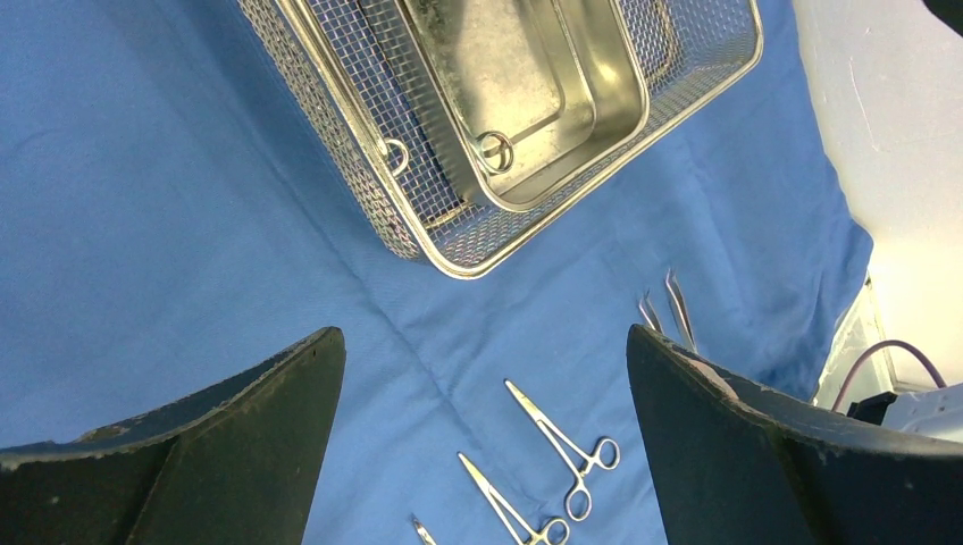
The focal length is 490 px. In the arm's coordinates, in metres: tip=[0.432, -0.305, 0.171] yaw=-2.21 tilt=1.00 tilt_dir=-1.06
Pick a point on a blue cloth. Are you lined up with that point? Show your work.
Blue cloth: pixel (192, 249)
Going straight down, the gripper lands at: (341, 306)
Gap right in the image ≈ -0.072 m
Gap up in the image ≈ 0.031 m
Image right, in the arm's axes = (cos(yaw), sin(yaw)) = (cos(-2.21), sin(-2.21)) = (-0.597, -0.803)
Image up, in the arm's axes = (-sin(yaw), cos(yaw)) = (0.803, -0.597)
Move = gap right · image right + gap up · image up = -0.072 · (-0.597, -0.803) + 0.031 · (0.803, -0.597) = (0.068, 0.039) m
Target = tip + move = (0.432, -0.305) + (0.068, 0.039) = (0.500, -0.266) m
Length of the move = √(0.068² + 0.039²) = 0.078 m
Lined up (within 0.02 m)? 0.078 ≥ 0.02, so no
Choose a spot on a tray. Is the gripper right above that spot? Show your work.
Tray: pixel (522, 84)
Going straight down, the gripper lands at: (341, 306)
Gap right in the image ≈ 0.123 m
Gap up in the image ≈ 0.146 m
Image right, in the arm's axes = (cos(yaw), sin(yaw)) = (cos(-2.21), sin(-2.21)) = (-0.597, -0.803)
Image up, in the arm's axes = (-sin(yaw), cos(yaw)) = (0.803, -0.597)
Move = gap right · image right + gap up · image up = 0.123 · (-0.597, -0.803) + 0.146 · (0.803, -0.597) = (0.044, -0.186) m
Target = tip + move = (0.432, -0.305) + (0.044, -0.186) = (0.476, -0.491) m
Length of the move = √(0.044² + (-0.186)²) = 0.191 m
Lined up (within 0.02 m)? 0.191 ≥ 0.02, so no
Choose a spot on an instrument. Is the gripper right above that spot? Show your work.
Instrument: pixel (550, 430)
Going straight down, the gripper lands at: (341, 306)
Gap right in the image ≈ 0.156 m
Gap up in the image ≈ -0.101 m
Image right, in the arm's axes = (cos(yaw), sin(yaw)) = (cos(-2.21), sin(-2.21)) = (-0.597, -0.803)
Image up, in the arm's axes = (-sin(yaw), cos(yaw)) = (0.803, -0.597)
Move = gap right · image right + gap up · image up = 0.156 · (-0.597, -0.803) + (-0.101) · (0.803, -0.597) = (-0.174, -0.065) m
Target = tip + move = (0.432, -0.305) + (-0.174, -0.065) = (0.258, -0.370) m
Length of the move = √((-0.174)² + (-0.065)²) = 0.186 m
Lined up (within 0.02 m)? 0.186 ≥ 0.02, so no
